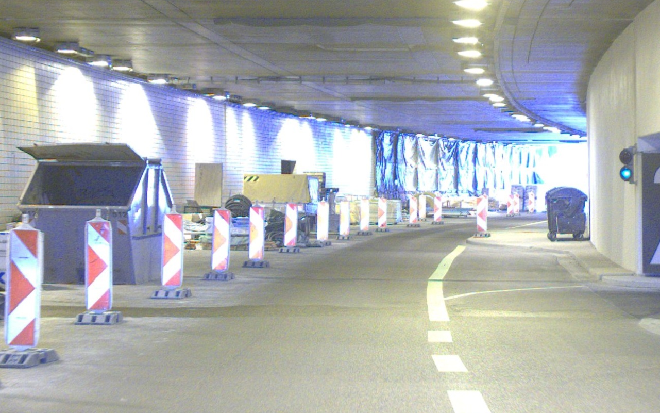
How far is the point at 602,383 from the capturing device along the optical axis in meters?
14.4

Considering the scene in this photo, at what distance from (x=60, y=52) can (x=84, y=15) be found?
6612mm

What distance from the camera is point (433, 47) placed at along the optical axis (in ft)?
119

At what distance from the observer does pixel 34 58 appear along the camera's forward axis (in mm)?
35070

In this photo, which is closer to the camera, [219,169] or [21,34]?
[21,34]

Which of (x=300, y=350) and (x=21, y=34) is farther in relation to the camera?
(x=21, y=34)

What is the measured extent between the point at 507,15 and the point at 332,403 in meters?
17.5

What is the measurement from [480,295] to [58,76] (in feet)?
45.9

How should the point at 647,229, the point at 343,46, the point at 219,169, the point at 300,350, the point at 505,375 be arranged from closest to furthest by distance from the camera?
1. the point at 505,375
2. the point at 300,350
3. the point at 647,229
4. the point at 343,46
5. the point at 219,169

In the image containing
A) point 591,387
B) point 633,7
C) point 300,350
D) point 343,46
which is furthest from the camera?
point 343,46

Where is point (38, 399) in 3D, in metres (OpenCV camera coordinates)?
(-2.13, 1.41, 12.92)

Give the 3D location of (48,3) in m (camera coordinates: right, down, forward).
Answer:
(-4.53, -3.23, 28.39)

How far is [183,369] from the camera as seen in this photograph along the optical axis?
15.0 meters

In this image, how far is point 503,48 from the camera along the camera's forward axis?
36.1 m

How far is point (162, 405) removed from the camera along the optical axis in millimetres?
12456

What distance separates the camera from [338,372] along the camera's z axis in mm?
15037

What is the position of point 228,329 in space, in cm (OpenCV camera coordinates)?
(-112, 134, 1942)

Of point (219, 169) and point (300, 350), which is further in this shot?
point (219, 169)

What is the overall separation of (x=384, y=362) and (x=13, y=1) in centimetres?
1427

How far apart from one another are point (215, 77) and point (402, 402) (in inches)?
1392

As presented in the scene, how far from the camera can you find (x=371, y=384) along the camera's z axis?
14037mm

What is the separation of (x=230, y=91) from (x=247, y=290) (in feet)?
87.5

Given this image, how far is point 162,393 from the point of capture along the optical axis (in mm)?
13348
